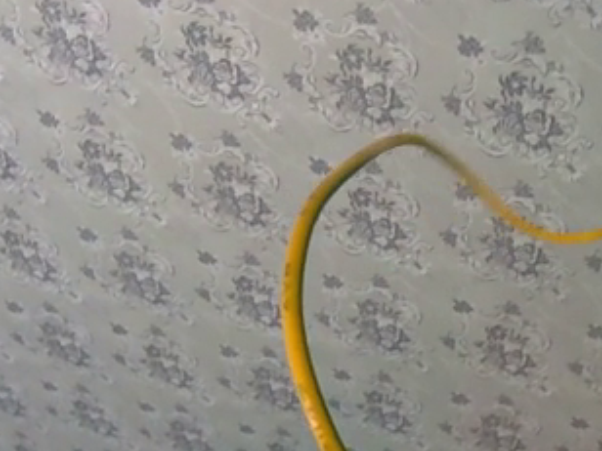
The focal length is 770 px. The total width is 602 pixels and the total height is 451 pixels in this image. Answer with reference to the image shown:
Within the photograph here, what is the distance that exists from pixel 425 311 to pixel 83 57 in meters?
0.26

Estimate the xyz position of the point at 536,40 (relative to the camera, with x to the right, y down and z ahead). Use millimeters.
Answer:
(117, -93, 375)

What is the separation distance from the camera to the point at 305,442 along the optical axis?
2.000 ft

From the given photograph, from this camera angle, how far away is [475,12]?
1.240 feet

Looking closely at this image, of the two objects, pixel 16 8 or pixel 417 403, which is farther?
pixel 417 403

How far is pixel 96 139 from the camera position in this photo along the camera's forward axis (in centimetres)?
49.7

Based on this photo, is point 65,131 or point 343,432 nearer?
point 65,131

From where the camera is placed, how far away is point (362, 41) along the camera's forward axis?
0.41 m

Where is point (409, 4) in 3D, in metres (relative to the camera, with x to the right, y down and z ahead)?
(0.055, -0.110, 0.387)

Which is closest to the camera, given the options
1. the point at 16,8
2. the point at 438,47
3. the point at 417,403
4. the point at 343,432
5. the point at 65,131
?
the point at 438,47

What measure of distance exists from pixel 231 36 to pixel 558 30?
17.2cm

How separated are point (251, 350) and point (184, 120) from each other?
185 mm

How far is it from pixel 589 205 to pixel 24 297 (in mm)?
421

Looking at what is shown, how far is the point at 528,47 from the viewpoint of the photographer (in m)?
0.38

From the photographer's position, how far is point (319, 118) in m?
0.44

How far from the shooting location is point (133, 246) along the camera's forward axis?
0.54 metres

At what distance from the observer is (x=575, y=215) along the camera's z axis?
422 mm

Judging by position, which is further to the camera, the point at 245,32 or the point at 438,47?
the point at 245,32

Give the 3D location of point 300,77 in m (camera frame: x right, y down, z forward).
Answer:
(0.001, -0.081, 0.429)

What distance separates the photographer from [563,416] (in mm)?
512

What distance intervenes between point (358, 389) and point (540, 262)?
0.18 metres

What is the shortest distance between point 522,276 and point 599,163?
0.09m

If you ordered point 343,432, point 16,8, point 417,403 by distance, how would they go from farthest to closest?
point 343,432
point 417,403
point 16,8
